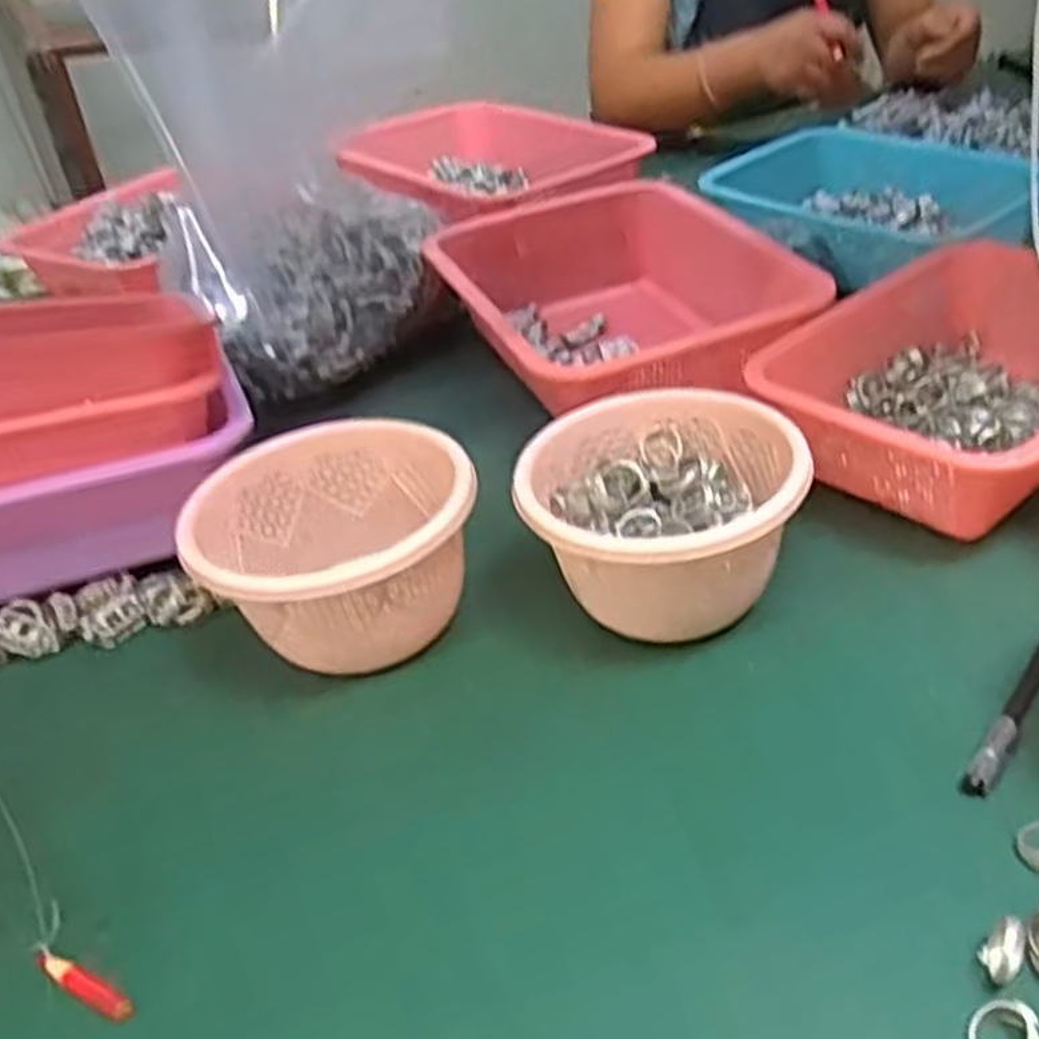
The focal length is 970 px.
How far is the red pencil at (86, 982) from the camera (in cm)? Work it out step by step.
Edges: (37, 955), (132, 1016)
Physical span parallel to the image plane ≈ 4.6 cm
Span in pixels = √((132 - 37)² + (1016 - 955)²) = 113 px
Distance = focal length × physical span / span in pixels = 970 × 4.6 / 113 = 39.5 cm
